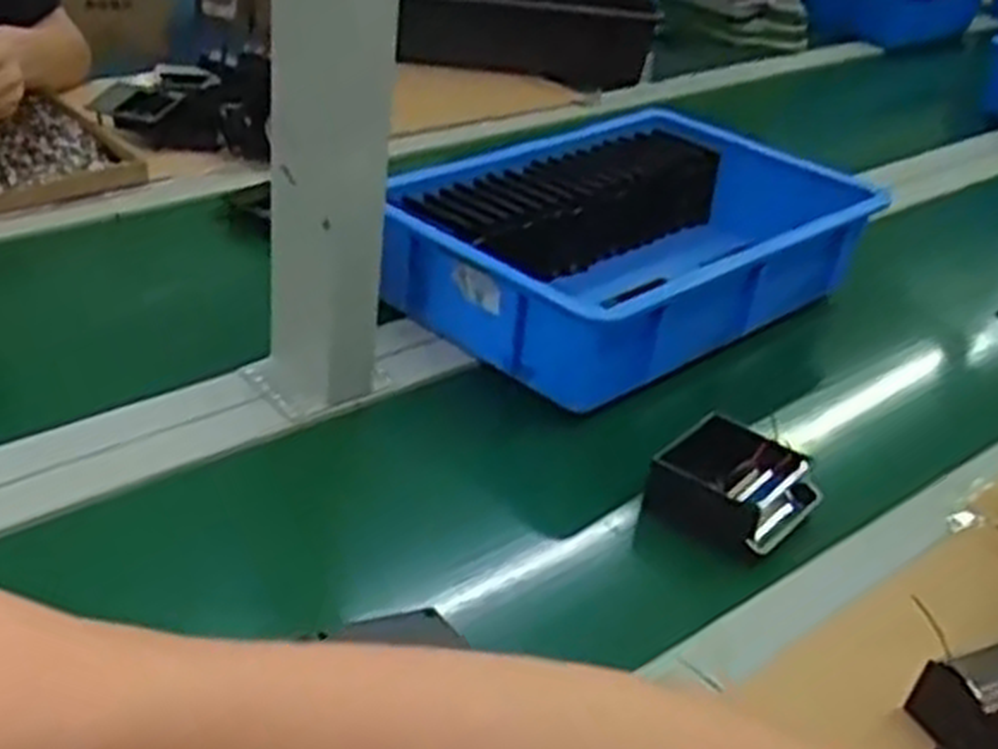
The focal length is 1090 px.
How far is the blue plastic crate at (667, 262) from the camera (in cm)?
94.4
